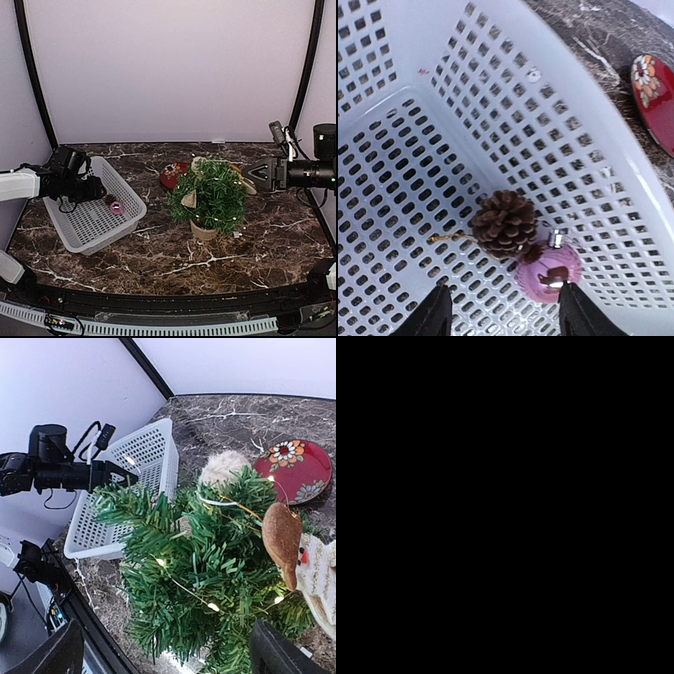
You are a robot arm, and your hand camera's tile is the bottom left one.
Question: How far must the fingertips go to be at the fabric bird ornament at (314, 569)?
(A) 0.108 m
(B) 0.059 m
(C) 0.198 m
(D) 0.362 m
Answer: A

